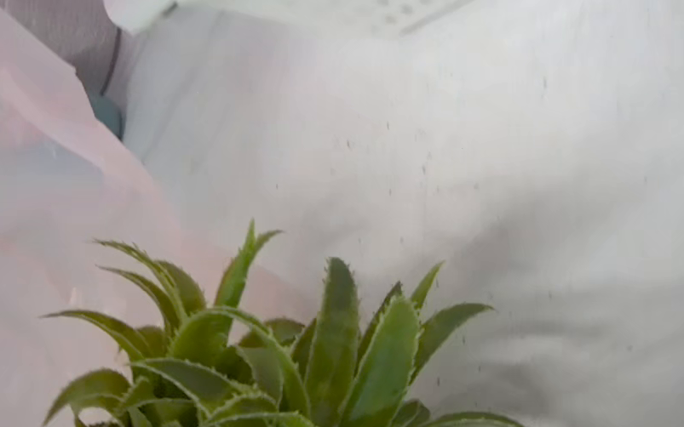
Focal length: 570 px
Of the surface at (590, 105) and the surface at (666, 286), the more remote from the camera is the surface at (590, 105).
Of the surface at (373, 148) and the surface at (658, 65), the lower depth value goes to the surface at (658, 65).
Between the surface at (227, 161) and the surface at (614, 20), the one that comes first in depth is the surface at (614, 20).
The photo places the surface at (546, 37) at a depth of 0.198 meters.
